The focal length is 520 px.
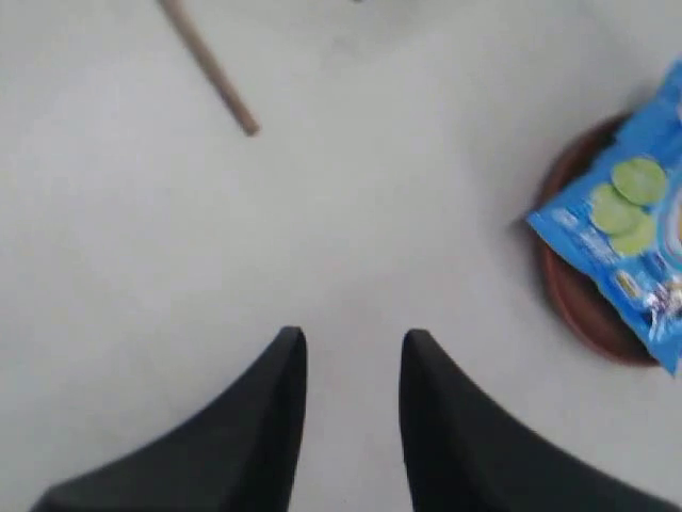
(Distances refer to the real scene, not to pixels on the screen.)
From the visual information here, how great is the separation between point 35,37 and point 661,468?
404 mm

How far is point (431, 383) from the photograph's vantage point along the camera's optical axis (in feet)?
0.296

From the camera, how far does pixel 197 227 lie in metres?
0.228

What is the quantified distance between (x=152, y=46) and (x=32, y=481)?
0.181m

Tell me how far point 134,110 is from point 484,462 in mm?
201

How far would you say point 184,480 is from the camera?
5.9 centimetres

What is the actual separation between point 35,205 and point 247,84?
0.326 feet

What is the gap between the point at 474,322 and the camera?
27.7 cm

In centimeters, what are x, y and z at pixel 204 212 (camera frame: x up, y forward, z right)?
(1.0, 22.9, -5.9)

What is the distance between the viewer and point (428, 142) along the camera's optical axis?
0.871ft

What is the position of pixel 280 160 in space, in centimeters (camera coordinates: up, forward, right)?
(3.4, 24.0, -2.7)

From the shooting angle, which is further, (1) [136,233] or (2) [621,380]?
(2) [621,380]

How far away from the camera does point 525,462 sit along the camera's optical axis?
0.219ft

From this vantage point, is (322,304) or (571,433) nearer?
(322,304)

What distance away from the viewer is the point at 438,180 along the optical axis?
0.268 metres

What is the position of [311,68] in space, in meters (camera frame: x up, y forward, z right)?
(0.077, 0.244, -0.013)

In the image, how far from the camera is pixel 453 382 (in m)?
0.091

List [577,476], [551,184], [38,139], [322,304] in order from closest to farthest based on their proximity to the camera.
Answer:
[577,476] < [38,139] < [322,304] < [551,184]

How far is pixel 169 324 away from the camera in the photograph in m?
0.225

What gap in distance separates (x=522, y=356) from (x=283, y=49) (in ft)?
0.663

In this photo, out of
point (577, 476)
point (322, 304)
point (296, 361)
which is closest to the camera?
point (577, 476)

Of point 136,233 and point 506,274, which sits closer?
point 136,233

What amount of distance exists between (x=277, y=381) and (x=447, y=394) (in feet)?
0.093
